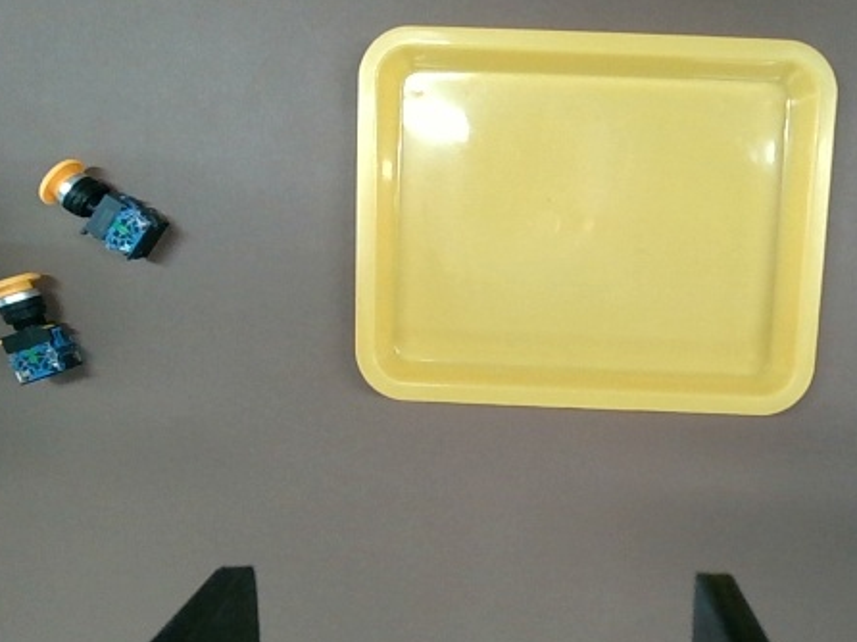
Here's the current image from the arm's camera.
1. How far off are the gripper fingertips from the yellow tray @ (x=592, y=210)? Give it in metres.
0.420
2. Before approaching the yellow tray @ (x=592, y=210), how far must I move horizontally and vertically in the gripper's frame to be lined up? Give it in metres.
right: 0.060; up: 0.094
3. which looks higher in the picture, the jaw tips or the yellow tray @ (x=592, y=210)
the yellow tray @ (x=592, y=210)
